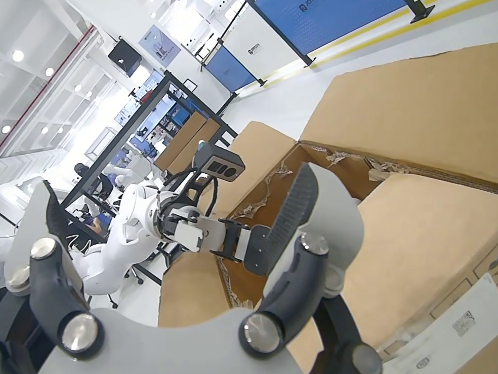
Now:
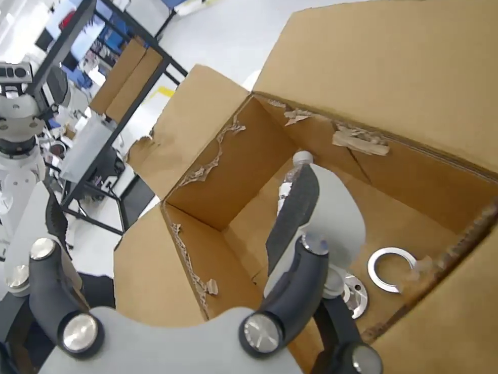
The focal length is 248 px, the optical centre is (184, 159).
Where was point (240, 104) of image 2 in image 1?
[287, 151]
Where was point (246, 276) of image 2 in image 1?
hidden
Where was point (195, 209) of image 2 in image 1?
hidden
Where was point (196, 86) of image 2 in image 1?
[248, 139]
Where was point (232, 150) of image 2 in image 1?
[280, 193]
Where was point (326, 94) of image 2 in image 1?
[355, 131]
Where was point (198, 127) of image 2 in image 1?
[249, 171]
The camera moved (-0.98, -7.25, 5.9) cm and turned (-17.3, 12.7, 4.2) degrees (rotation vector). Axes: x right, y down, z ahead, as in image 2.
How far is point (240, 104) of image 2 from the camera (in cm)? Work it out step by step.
In image 1: (287, 151)
Lens distortion: small
Corrected for the turn = (287, 151) rotated by (17.3, -12.7, -4.2) degrees = (227, 70)
Parallax in y = 70 - 104 = -34 px
Pixels from centre = 70 - 159 = -89 px
Depth = (focal length × move down - pixels from centre × move ahead) / parallax = (248 × (-7.25) - (-89) × 5.9) / (-34) = (-1798 - (-525.1)) / (-34) = -1272.9 / (-34) = 37.4 cm
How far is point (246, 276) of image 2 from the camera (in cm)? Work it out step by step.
In image 1: hidden, so can't triangulate
Depth by eye ≈ 39.0 cm
